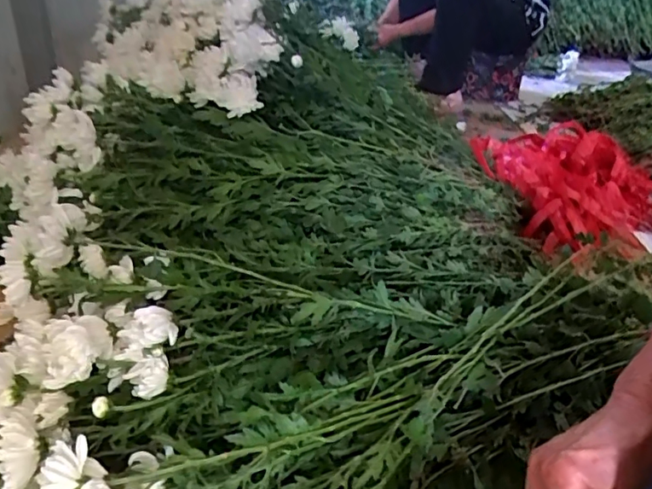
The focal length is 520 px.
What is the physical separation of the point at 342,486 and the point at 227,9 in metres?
0.677

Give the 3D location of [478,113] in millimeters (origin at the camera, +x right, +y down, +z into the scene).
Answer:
(595, -512, 2010)

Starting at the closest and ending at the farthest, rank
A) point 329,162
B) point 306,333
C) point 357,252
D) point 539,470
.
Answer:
1. point 539,470
2. point 306,333
3. point 357,252
4. point 329,162

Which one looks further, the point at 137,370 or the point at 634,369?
the point at 137,370

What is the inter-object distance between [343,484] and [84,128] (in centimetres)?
47.3

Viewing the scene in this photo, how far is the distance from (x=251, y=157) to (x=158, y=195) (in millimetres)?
141

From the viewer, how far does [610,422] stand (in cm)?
34.1

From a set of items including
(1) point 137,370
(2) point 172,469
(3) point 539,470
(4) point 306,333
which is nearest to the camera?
(3) point 539,470

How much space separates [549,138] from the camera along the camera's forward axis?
48.99 inches

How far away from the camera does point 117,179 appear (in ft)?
2.011

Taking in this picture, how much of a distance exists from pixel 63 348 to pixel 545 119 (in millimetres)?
1794

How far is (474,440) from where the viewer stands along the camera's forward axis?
532 millimetres

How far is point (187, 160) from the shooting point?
2.154 feet

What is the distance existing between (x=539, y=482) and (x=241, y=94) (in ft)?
1.916

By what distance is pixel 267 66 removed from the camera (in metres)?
0.728

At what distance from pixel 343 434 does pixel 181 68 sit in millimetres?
557

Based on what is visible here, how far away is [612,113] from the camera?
148.7 centimetres

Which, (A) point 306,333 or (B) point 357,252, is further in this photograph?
(B) point 357,252

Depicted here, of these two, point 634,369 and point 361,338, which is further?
point 361,338

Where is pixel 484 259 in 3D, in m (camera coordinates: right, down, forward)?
(0.254, 0.023, 0.829)

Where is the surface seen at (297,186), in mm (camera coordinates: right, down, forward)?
(-39, -81, 723)

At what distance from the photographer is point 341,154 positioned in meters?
0.799

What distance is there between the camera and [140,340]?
453mm
